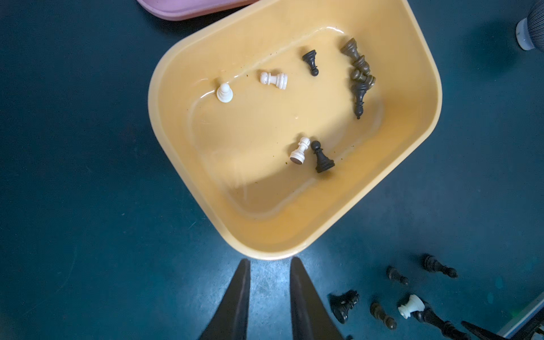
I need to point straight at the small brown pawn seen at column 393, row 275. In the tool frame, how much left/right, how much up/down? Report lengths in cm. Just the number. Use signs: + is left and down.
[-15.5, 13.4]

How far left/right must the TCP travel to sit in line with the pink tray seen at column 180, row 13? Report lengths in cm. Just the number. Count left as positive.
8.2

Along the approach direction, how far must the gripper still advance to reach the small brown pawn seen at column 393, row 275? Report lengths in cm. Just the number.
9.2

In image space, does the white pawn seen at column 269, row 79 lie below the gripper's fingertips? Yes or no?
no

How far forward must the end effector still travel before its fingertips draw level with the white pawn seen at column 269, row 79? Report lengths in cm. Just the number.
15.2

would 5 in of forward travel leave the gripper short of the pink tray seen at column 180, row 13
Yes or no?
yes

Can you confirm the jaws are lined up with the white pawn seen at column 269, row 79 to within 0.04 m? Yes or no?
no

